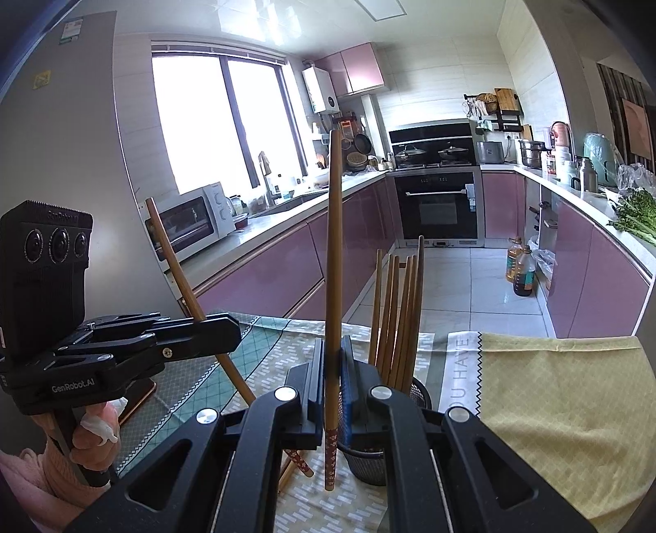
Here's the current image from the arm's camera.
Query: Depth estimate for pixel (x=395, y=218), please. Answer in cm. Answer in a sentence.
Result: In camera coordinates, pixel (x=395, y=218) has a depth of 237.1 cm.
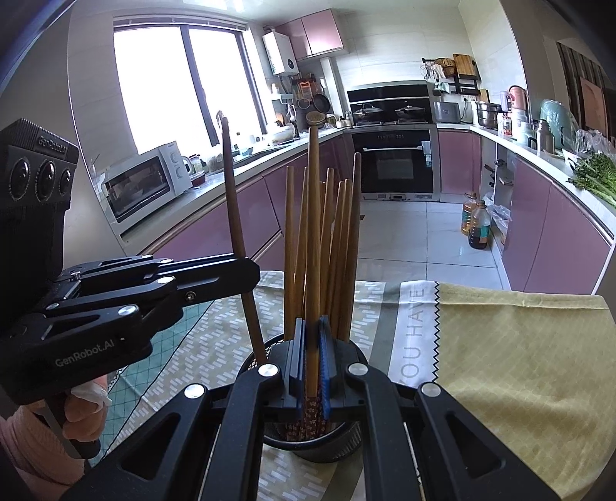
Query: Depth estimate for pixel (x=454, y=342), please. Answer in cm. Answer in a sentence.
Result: In camera coordinates, pixel (x=454, y=342) has a depth of 21.5 cm.
